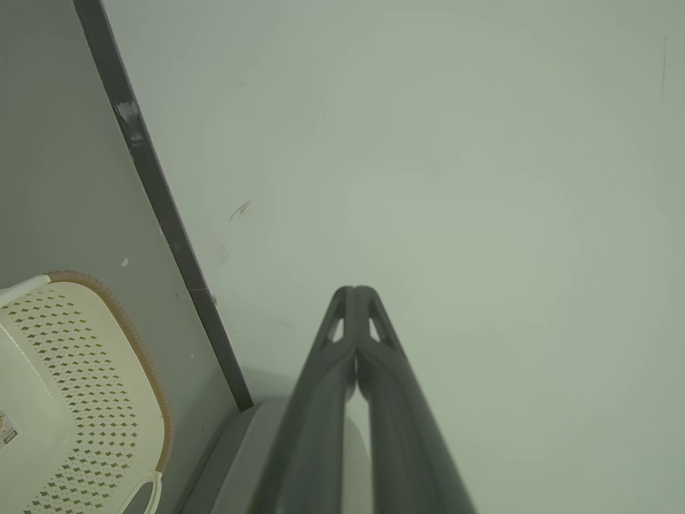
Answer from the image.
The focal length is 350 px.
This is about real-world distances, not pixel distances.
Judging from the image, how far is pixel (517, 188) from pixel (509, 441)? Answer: Around 23.1 inches
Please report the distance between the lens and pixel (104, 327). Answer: Around 15.4 inches
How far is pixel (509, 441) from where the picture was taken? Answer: Around 29.9 inches
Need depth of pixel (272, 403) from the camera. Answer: Around 29.8 inches
